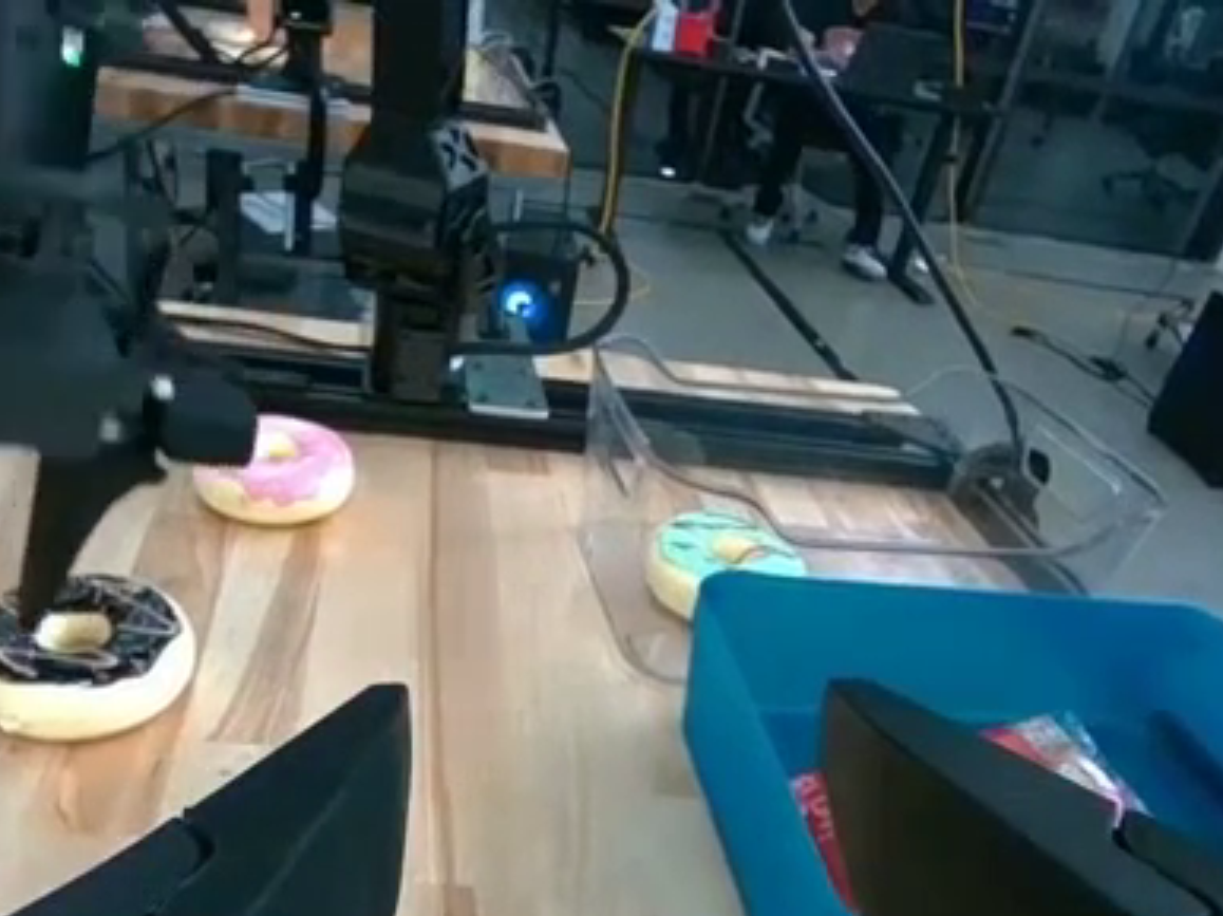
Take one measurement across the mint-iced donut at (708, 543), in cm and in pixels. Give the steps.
Actual span: about 6.9 cm
Edges: (647, 579), (775, 533)
Apparent span = sqrt((775 - 647)^2 + (579 - 533)^2) = 136 px
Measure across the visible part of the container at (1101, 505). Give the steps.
Actual span: about 27.5 cm
Edges: (583, 504), (1125, 554)
Apparent span = sqrt((1125 - 583)^2 + (554 - 504)^2) = 544 px
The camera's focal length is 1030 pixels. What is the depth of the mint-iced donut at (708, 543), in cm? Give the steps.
Depth = focal length * actual span / apparent span = 1030 * 6.9 / 136 = 52.3 cm
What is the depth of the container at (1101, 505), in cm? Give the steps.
Depth = focal length * actual span / apparent span = 1030 * 27.5 / 544 = 52.1 cm
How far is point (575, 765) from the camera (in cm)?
41.6
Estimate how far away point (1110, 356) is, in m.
4.048
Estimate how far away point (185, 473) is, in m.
0.558
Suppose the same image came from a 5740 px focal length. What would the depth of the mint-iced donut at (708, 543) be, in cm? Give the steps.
Depth = focal length * actual span / apparent span = 5740 * 6.9 / 136 = 291.2 cm
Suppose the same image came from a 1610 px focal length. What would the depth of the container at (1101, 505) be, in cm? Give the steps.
Depth = focal length * actual span / apparent span = 1610 * 27.5 / 544 = 81.4 cm
